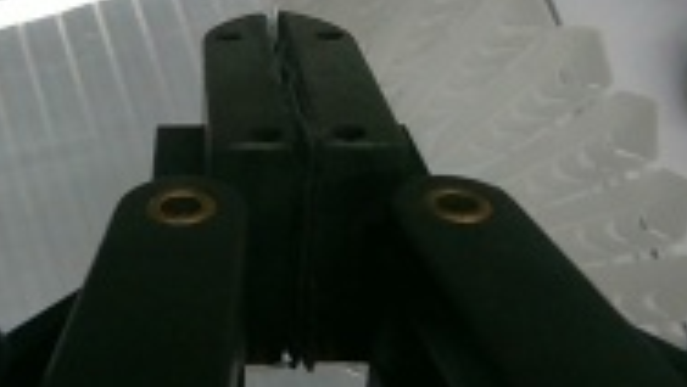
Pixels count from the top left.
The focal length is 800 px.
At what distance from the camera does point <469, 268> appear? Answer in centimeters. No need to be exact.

7 centimetres

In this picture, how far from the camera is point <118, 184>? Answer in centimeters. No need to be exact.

20 centimetres

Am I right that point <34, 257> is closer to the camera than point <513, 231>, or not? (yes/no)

No

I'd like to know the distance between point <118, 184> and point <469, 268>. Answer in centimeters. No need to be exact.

14 centimetres

